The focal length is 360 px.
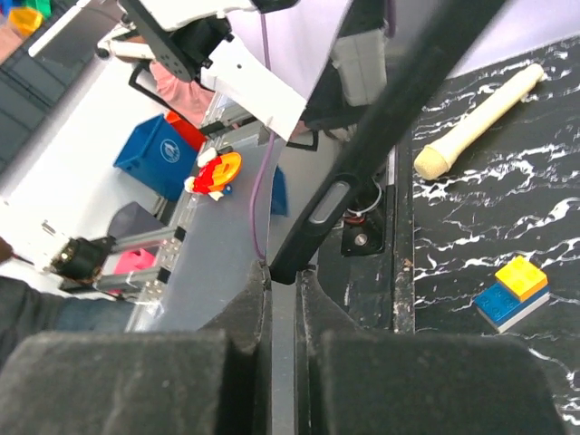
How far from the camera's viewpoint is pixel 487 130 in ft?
1.773

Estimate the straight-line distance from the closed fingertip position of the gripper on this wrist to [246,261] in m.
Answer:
0.540

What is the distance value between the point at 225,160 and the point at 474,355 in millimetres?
840

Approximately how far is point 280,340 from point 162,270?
0.757 m

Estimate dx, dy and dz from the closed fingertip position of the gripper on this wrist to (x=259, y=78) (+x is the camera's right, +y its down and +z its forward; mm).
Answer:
(-38, -204, 309)

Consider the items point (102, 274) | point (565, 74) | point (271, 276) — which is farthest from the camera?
point (102, 274)

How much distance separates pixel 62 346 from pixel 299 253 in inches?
3.56

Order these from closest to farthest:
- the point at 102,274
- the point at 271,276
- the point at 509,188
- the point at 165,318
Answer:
1. the point at 271,276
2. the point at 509,188
3. the point at 165,318
4. the point at 102,274

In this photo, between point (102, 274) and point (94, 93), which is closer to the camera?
point (102, 274)

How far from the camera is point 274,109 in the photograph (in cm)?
46.6

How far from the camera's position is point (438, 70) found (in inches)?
3.01

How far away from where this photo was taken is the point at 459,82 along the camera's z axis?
628mm

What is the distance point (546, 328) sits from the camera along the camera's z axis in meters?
0.367

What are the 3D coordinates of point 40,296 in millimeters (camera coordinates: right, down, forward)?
(-690, 209, 969)

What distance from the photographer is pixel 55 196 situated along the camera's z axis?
2029 millimetres

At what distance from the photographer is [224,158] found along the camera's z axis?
850 mm

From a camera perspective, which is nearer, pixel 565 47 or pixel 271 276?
pixel 271 276

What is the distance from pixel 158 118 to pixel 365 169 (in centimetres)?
256.1

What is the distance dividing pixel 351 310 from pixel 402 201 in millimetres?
190

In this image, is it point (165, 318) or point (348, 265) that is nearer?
point (348, 265)

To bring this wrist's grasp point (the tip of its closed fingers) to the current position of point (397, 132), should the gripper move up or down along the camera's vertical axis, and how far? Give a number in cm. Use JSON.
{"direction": "up", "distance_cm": 4.1}

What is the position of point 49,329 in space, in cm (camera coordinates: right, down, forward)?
(-63.0, 28.3, 91.8)

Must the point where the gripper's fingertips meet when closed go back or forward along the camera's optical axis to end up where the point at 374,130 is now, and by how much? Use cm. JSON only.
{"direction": "back", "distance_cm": 6.1}

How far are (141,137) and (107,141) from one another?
0.227 m

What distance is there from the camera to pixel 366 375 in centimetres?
3.1

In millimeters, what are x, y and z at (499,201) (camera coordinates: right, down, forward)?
(278, -26, 468)

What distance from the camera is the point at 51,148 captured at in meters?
2.031
